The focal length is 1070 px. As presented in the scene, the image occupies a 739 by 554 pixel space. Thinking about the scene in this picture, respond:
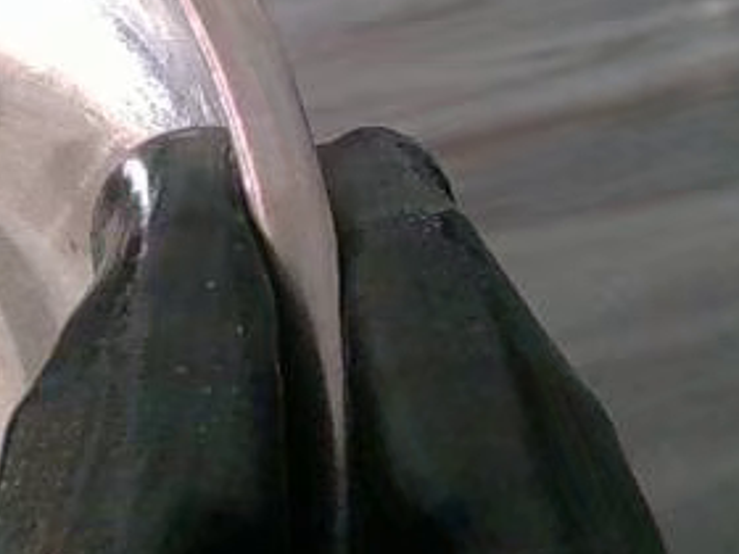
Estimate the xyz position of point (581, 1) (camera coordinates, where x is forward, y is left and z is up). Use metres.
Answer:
(0.292, -0.057, 0.075)

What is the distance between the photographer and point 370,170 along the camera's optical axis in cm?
8.5

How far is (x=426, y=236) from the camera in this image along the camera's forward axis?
7.6cm

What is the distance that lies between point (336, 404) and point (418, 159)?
0.027 metres

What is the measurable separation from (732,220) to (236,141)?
0.156 m

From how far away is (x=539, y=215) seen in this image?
0.230 meters

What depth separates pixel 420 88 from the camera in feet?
0.919

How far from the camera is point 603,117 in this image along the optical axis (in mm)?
250

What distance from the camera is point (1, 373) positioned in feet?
0.414

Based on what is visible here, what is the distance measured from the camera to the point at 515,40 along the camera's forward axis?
0.286 metres

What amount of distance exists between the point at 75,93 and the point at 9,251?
22 millimetres

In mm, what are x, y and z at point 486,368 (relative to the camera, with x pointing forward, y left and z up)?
(67, -7, -5)

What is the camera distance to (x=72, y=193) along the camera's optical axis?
0.126 m

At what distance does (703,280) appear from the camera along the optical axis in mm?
205

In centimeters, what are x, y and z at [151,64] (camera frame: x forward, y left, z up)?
(11.7, 2.4, 2.4)
